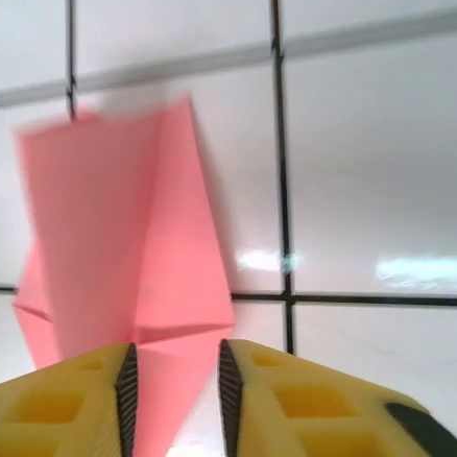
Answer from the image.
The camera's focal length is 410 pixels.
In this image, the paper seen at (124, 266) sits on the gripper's left.
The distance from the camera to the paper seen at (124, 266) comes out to 17cm.
